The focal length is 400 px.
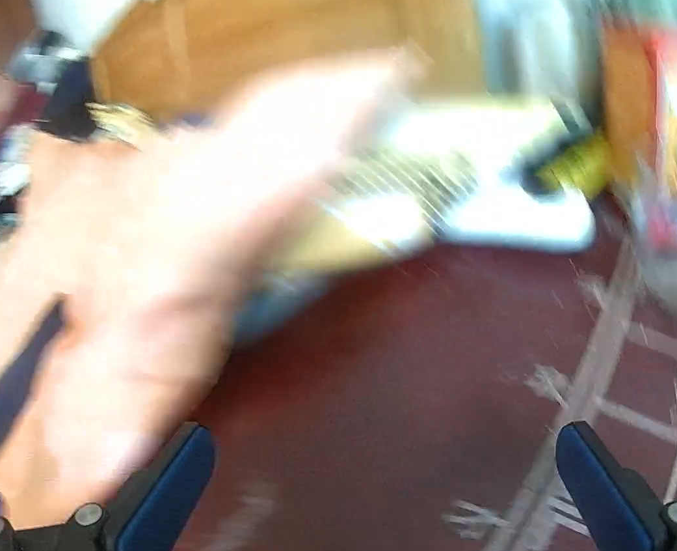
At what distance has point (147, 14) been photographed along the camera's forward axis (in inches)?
31.55

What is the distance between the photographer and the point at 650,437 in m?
0.117

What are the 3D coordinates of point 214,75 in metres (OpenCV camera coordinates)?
(-0.259, -0.414, 0.736)

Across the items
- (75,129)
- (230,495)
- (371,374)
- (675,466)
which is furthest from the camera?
(75,129)

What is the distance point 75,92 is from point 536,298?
5.266 ft

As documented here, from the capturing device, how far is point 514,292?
0.650 ft

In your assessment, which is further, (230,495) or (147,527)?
(230,495)

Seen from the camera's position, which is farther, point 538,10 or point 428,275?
point 538,10

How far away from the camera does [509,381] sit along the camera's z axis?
159 mm

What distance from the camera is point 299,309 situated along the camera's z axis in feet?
0.778

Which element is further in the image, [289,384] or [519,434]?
[289,384]

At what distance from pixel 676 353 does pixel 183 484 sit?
0.207 meters

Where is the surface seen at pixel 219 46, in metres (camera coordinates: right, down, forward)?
(-0.242, -0.454, 0.685)

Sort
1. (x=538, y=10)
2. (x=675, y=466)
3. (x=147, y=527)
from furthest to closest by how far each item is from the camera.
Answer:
(x=538, y=10)
(x=675, y=466)
(x=147, y=527)

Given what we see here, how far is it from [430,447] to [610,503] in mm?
89

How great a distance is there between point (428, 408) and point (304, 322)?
92mm

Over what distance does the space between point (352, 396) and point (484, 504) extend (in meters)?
0.076

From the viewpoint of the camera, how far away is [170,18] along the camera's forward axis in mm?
749

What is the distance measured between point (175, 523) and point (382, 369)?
4.88 inches

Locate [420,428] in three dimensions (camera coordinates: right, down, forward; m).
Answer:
(0.033, 0.061, 0.153)

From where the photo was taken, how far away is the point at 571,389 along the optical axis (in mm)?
147

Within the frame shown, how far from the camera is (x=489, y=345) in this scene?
0.176 meters

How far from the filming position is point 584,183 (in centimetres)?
24.0
